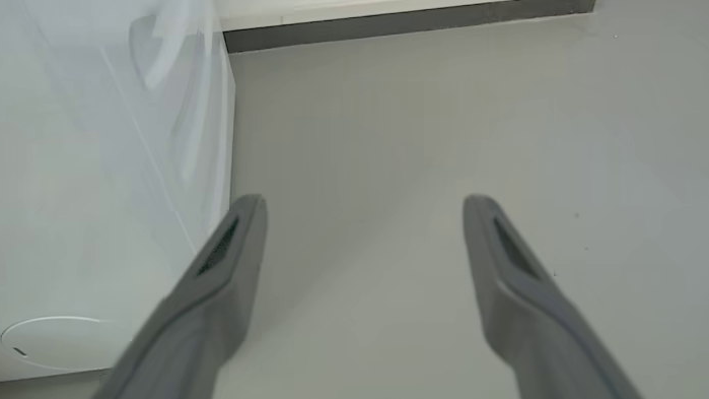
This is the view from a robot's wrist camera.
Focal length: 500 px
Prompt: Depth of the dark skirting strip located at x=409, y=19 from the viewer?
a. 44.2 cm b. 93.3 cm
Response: b

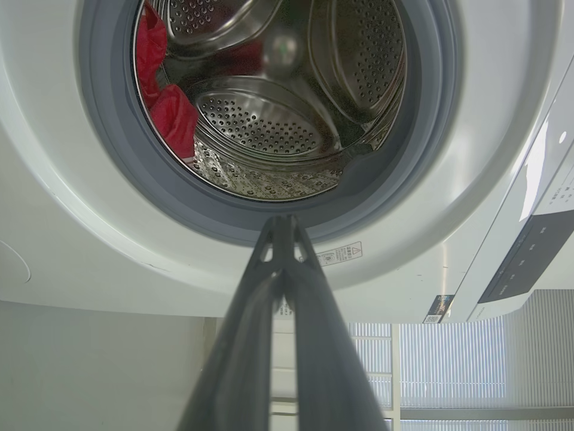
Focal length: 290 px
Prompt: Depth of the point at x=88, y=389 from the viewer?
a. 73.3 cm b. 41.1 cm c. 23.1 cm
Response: a

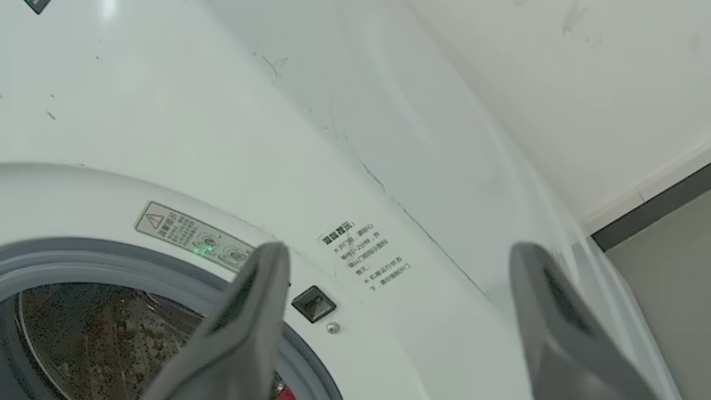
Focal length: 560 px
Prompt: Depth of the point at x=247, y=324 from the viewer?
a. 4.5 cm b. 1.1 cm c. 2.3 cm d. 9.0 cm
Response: d

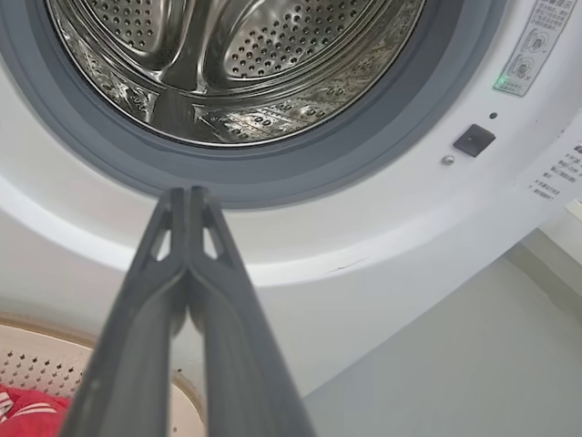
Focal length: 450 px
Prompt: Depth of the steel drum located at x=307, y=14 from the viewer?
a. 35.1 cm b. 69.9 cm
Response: b

